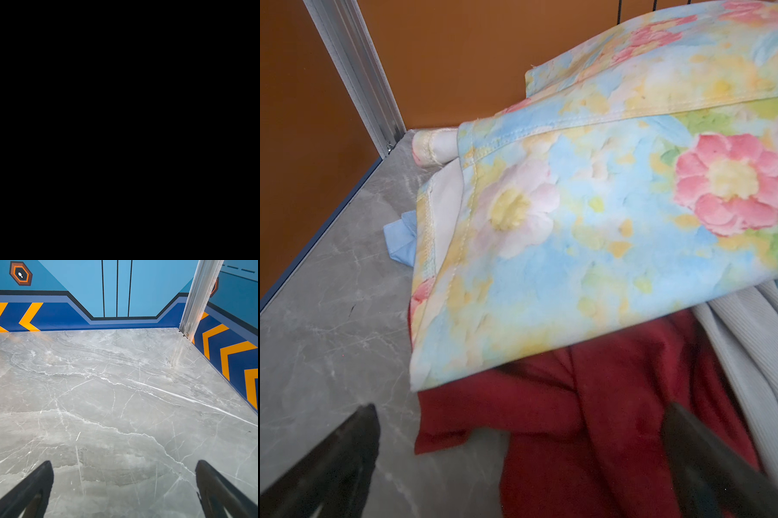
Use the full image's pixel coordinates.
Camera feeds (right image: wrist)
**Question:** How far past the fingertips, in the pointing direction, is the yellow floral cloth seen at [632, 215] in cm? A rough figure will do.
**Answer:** 5

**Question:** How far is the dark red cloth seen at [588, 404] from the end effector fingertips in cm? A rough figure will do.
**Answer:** 4

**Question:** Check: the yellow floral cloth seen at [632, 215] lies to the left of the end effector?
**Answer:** no

